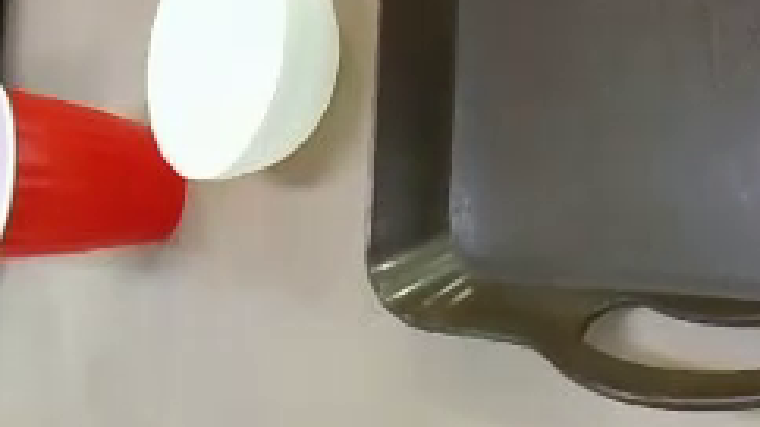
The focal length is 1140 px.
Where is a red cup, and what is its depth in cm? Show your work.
Position in the image: (48, 177)
Endpoints: (51, 98), (73, 253)
Apparent size = √((73 − 51)² + (253 − 98)²) = 157 px
Physical size ≈ 8.0 cm
Depth = focal length × physical size ÷ apparent size = 1140 × 8.0 ÷ 157 = 58.1 cm
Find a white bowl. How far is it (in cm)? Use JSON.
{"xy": [243, 36], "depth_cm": 46.6}
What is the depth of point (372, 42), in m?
0.465
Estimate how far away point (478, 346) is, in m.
0.421
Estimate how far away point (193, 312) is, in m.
0.594
